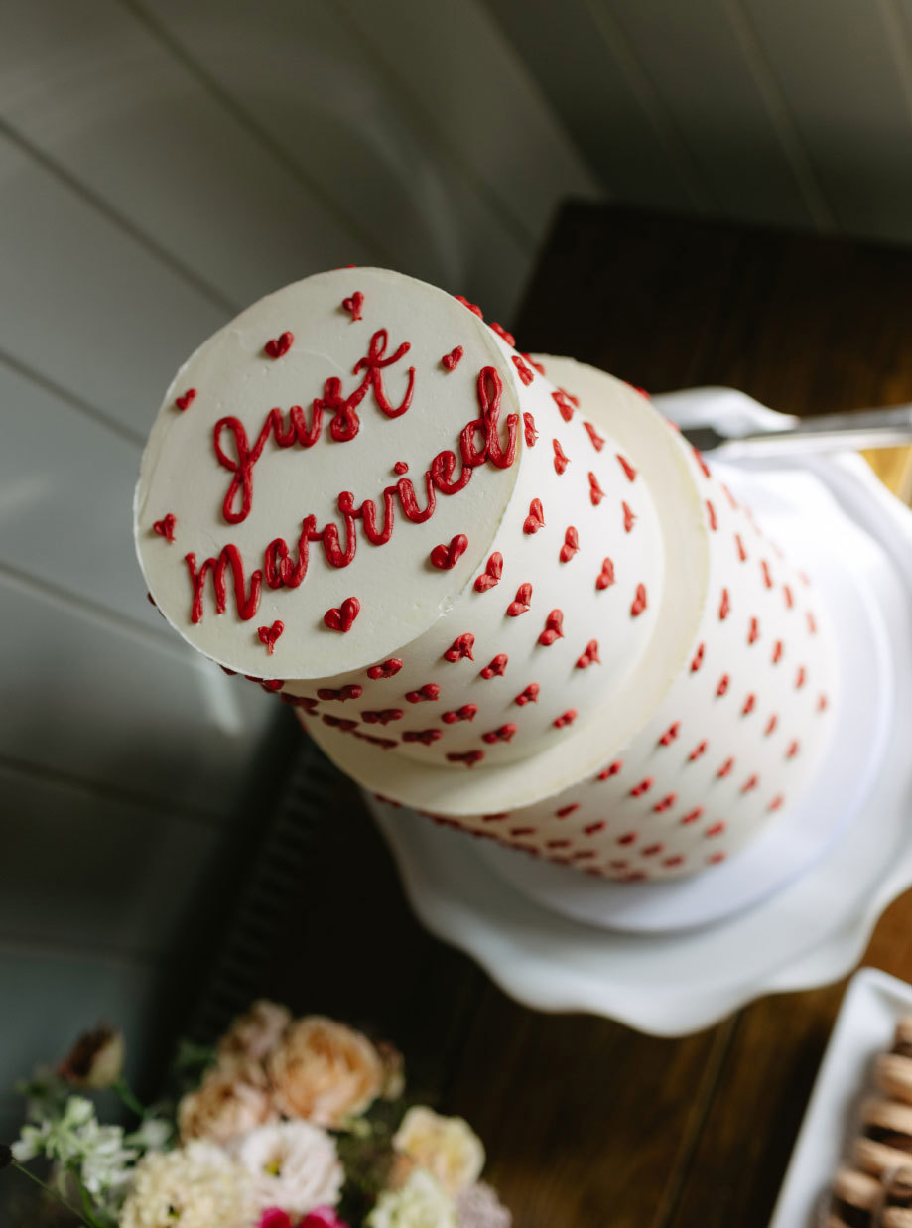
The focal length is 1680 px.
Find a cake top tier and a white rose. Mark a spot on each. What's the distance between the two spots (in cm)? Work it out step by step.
Cake top tier: pixel (326, 476), depth ≈ 66.7 cm
White rose: pixel (291, 1166), depth ≈ 80.3 cm
Difference in the image plane ≈ 32.0 cm
Depth difference = 80.3 - 66.7 = 13.6 cm
Total distance = sqrt(difference in the image plane^2 + depth difference^2) = sqrt(32.0^2 + 13.6^2) = 34.8 cm
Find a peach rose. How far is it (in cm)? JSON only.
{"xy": [325, 1072], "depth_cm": 85.4}
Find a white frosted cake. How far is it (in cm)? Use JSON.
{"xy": [483, 579], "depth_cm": 65.7}
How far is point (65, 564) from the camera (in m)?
0.979
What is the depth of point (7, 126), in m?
0.874
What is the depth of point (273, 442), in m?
0.678
